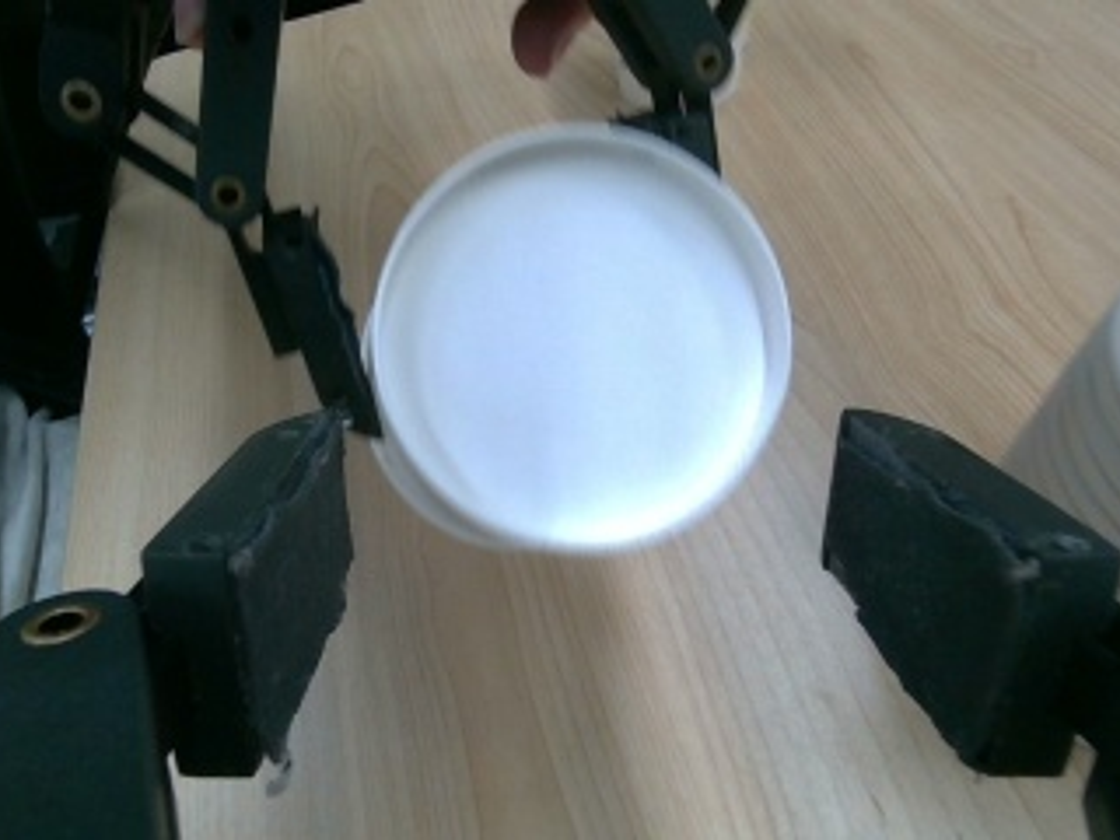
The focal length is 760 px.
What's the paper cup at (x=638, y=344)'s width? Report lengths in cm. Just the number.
7.3

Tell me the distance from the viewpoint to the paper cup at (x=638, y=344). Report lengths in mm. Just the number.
132

